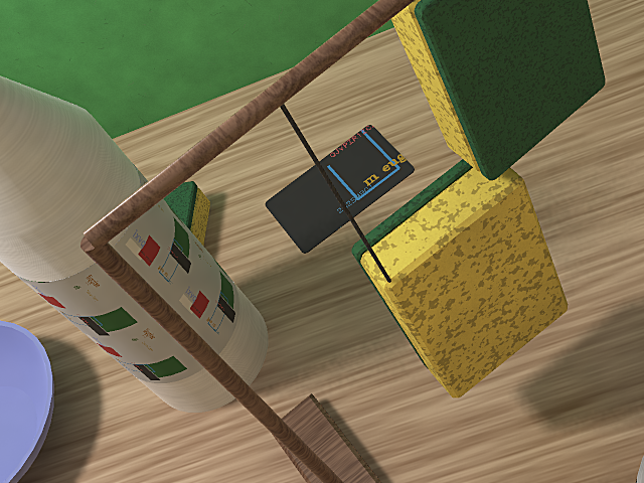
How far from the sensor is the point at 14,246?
0.449 meters

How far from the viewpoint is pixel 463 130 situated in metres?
0.370

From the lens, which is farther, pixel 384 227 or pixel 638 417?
pixel 638 417

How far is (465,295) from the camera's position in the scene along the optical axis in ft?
1.396

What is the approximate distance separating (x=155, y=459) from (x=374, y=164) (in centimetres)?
22.0

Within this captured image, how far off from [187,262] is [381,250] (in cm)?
14.5

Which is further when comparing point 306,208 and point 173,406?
point 306,208

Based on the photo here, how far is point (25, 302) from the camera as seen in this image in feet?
2.250

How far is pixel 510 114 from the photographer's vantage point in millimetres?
372

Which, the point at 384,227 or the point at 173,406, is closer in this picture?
the point at 384,227

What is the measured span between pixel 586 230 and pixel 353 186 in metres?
0.150

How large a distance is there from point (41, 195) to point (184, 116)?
301 millimetres

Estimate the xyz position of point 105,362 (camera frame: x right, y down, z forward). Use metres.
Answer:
(-0.133, 0.074, 0.633)

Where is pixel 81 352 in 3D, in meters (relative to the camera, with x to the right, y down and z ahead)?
(-0.150, 0.069, 0.645)

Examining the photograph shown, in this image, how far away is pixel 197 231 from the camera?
64.8 centimetres

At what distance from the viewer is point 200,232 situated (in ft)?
2.138

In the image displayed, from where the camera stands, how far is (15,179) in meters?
0.431
